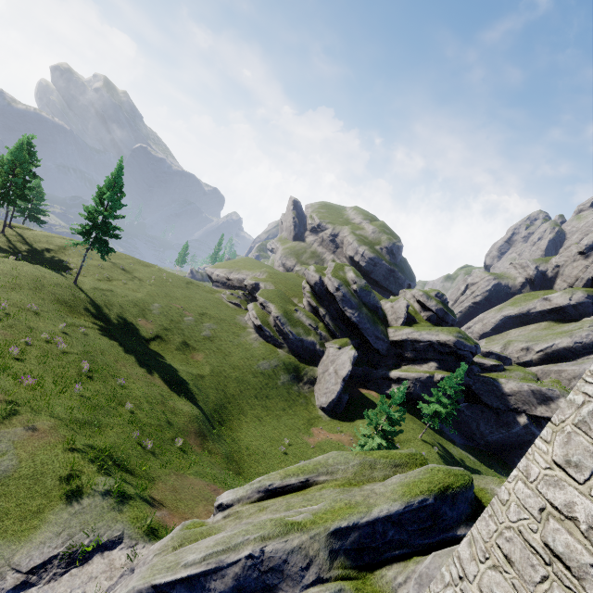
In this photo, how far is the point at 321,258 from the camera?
76438 mm

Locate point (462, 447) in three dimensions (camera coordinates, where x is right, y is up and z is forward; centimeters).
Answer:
(2217, -2020, 3953)

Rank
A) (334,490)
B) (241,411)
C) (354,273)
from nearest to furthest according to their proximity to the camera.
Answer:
(334,490)
(241,411)
(354,273)

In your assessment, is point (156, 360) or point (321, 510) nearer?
point (321, 510)

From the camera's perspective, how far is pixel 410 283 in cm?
7731

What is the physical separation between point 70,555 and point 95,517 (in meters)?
1.27

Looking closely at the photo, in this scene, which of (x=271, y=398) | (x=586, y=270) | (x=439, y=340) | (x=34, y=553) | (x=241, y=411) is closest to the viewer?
(x=34, y=553)

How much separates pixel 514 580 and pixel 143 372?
29.8 meters

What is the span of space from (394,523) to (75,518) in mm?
12054

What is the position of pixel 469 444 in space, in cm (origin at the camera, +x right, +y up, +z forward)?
(2420, -2070, 4153)

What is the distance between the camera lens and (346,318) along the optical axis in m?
46.6

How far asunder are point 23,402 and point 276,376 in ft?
91.7

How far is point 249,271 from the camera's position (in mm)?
63625

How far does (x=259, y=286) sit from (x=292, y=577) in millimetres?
51771

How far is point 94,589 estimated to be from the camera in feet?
32.3

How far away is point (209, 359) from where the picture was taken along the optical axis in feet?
123

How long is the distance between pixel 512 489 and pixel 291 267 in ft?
232

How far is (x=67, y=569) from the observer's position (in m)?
10.1

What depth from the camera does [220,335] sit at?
4281 cm

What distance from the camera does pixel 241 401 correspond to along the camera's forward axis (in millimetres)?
34469

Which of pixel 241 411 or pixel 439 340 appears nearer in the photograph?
pixel 241 411

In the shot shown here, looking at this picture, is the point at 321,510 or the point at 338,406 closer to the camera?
the point at 321,510

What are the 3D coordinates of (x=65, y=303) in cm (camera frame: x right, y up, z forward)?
(-2383, -72, 3056)
